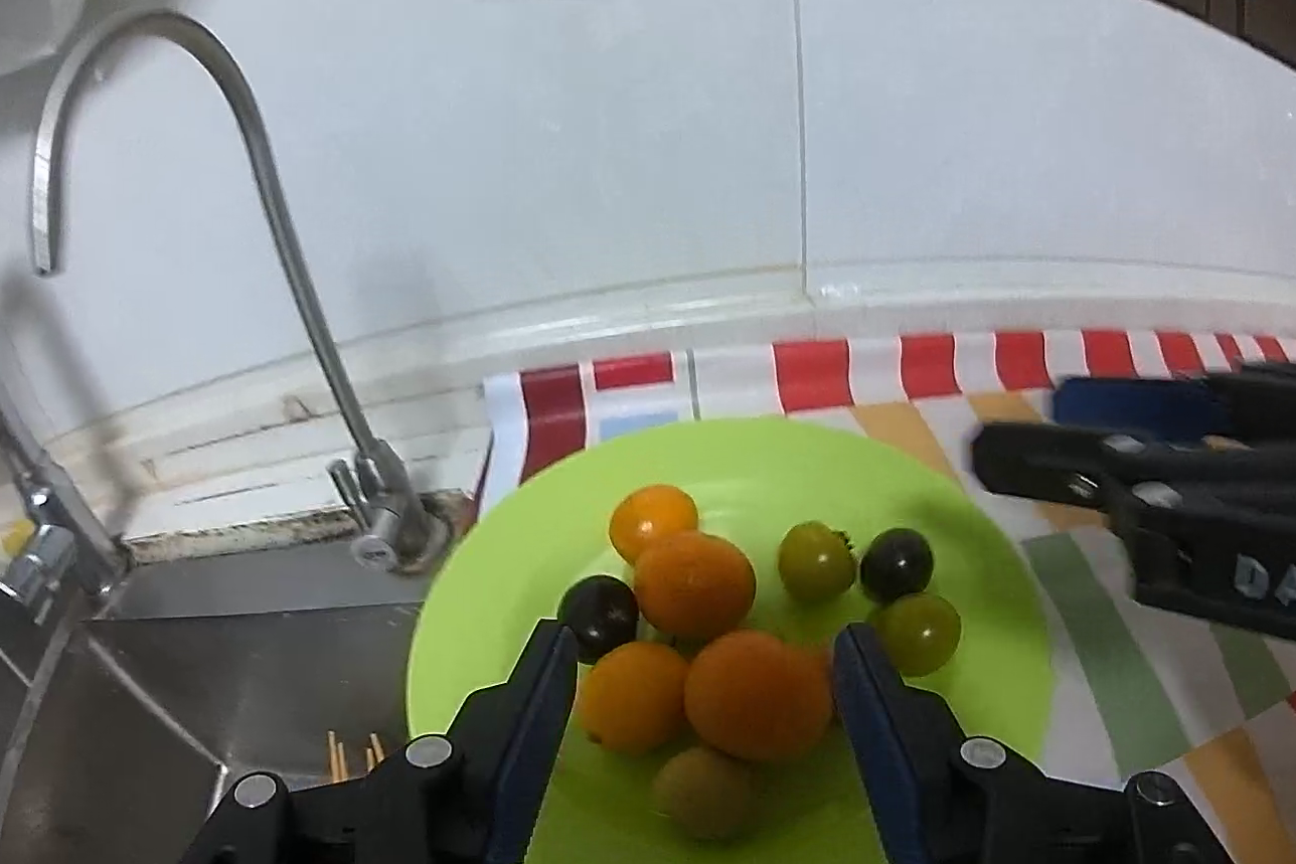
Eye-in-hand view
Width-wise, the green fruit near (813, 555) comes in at 1 inch.
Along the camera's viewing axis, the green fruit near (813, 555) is 8 inches out.
